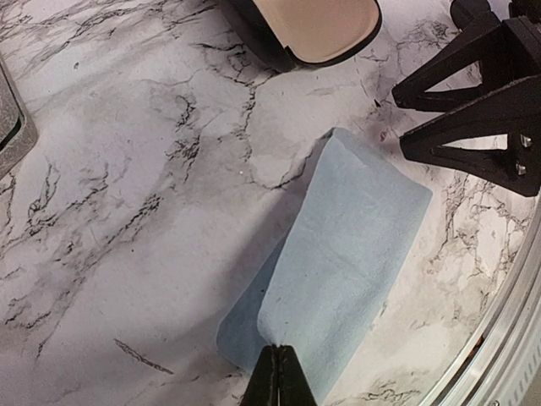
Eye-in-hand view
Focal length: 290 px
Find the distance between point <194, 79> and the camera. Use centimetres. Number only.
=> 14.0
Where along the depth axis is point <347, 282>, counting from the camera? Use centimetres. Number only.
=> 13.3
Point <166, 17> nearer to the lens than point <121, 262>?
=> No
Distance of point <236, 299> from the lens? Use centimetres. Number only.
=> 12.0
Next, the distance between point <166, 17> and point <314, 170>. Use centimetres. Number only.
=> 13.7
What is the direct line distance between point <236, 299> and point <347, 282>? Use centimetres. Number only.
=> 5.3
